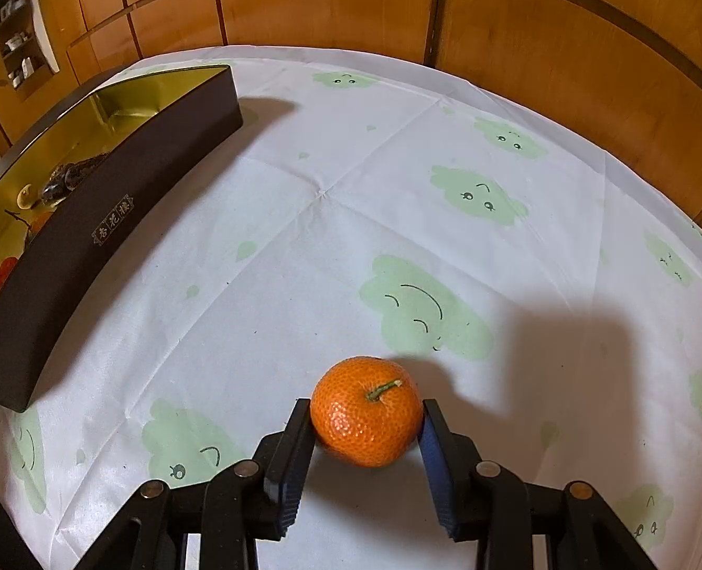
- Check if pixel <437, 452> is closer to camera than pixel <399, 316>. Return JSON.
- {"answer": true}
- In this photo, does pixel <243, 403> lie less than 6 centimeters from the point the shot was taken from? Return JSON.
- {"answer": false}
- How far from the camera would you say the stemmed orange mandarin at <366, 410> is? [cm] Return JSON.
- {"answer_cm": 9.3}
